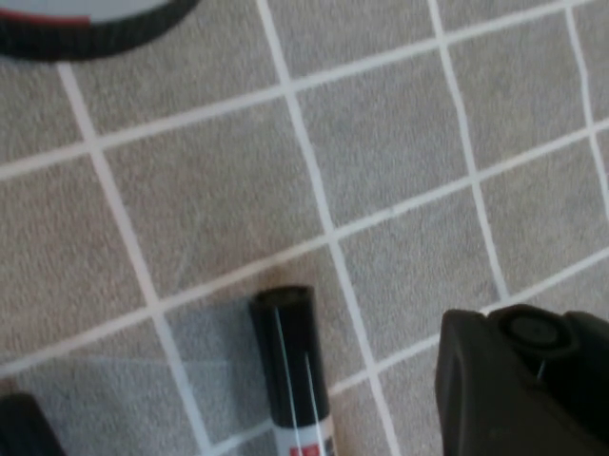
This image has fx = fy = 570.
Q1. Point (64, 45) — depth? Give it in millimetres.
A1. 117 mm

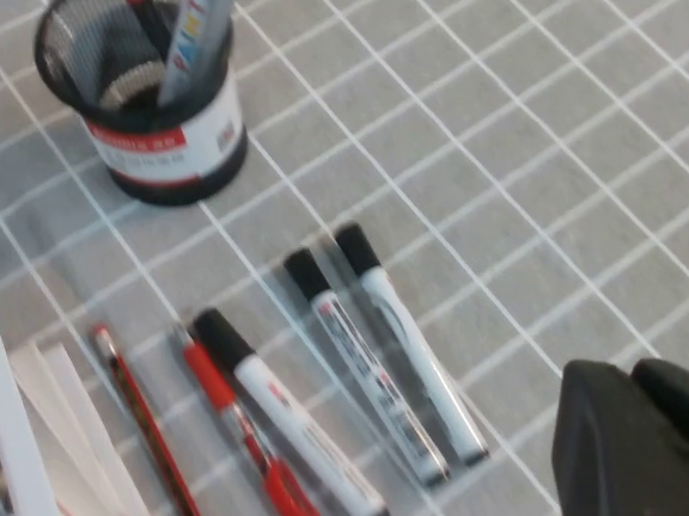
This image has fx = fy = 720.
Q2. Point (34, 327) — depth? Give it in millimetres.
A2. 391 mm

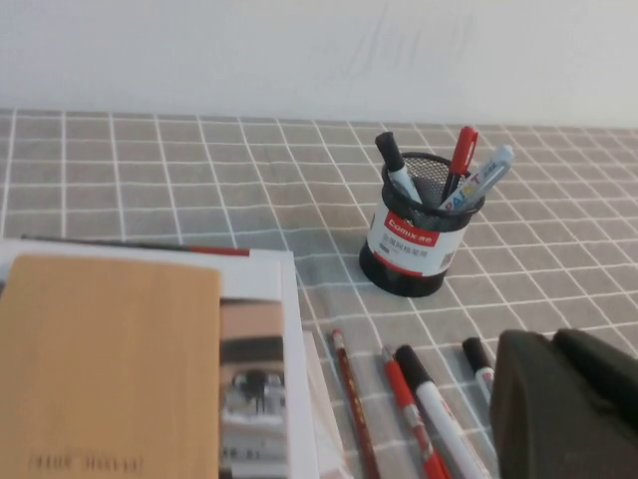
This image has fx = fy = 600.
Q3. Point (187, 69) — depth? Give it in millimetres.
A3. 692 mm

